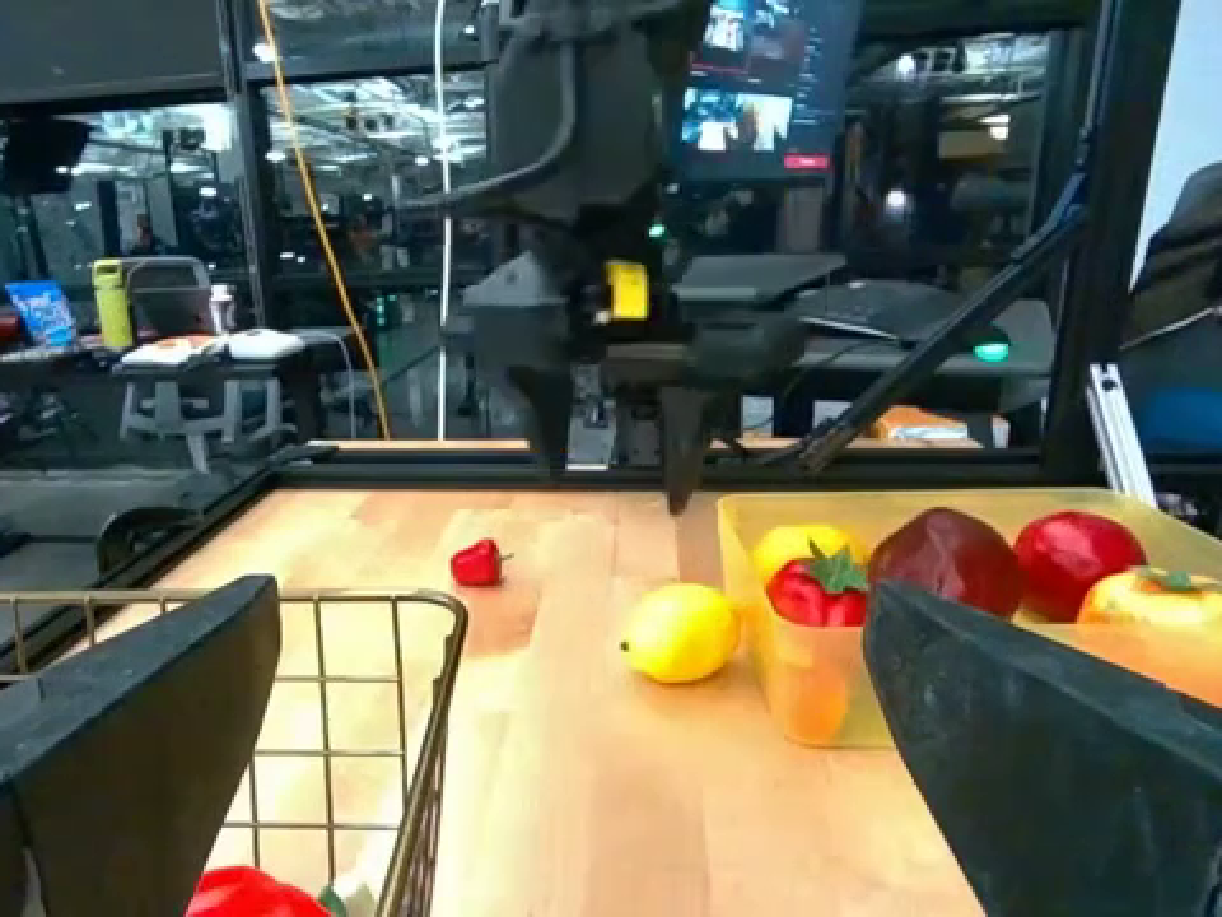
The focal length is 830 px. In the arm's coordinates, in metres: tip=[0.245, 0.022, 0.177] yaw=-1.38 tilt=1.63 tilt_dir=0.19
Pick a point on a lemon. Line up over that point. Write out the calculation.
Lemon: pixel (678, 645)
Spot straight below the gripper: below the picture
Offset right in the picture ≈ 0.072 m
Offset up in the picture ≈ 0.300 m
Picture right, in the arm's axes = (cos(yaw), sin(yaw)) = (cos(-1.38), sin(-1.38)) = (0.190, -0.982)
Picture up, in the arm's axes = (-sin(yaw), cos(yaw)) = (0.982, 0.190)
Move = offset right * picture right + offset up * picture up = 0.072 * (0.190, -0.982) + 0.300 * (0.982, 0.190) = (0.308, -0.014) m
New position = tip + move = (0.245, 0.022) + (0.308, -0.014) = (0.553, 0.008) m
Length of the move = sqrt(0.308^2 + (-0.014)^2) = 0.308 m
Lined up before the move (within 0.02 m)? 0.308 >= 0.02, so no
